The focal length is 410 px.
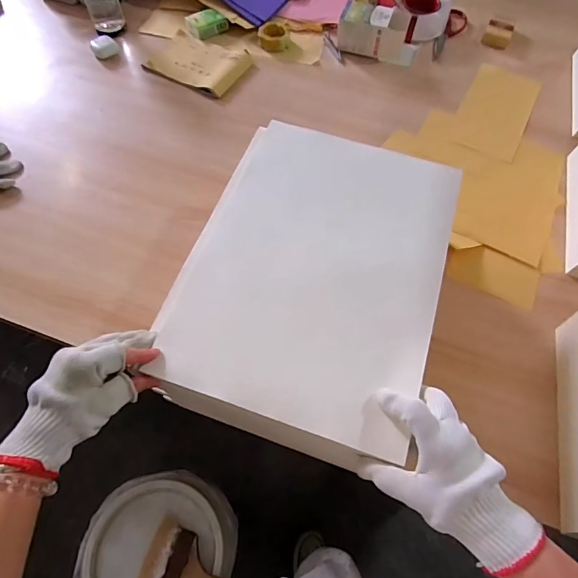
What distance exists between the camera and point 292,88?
81.2 centimetres

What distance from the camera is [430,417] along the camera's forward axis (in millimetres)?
350

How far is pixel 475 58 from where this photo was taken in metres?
0.897

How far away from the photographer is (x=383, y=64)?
2.878 ft

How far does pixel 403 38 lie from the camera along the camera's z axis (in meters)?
0.871

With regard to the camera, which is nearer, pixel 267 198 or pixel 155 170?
pixel 267 198

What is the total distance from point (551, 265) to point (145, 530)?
2.791 feet

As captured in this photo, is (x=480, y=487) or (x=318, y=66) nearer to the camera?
(x=480, y=487)

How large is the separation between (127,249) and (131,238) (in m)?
0.022

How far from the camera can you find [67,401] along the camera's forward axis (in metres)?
0.343

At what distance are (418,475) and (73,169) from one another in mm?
700

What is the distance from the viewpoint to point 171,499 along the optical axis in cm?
78.4

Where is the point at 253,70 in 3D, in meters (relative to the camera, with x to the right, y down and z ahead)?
(-0.073, -0.451, 0.839)

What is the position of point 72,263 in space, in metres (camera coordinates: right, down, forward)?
(-0.329, -0.038, 0.619)

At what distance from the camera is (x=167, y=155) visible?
0.739 metres

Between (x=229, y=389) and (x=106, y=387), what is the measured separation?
4.43 inches

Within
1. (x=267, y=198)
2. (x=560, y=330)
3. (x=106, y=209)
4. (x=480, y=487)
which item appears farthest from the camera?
(x=106, y=209)

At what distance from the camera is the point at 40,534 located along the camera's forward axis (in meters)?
1.180

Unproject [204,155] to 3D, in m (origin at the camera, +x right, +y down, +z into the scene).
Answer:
(-0.154, -0.242, 0.739)

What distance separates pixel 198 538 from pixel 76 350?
554 millimetres

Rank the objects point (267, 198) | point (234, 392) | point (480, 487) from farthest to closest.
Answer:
point (267, 198) > point (234, 392) > point (480, 487)

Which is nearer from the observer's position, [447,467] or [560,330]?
[447,467]

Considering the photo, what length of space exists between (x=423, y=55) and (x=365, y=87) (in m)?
0.180
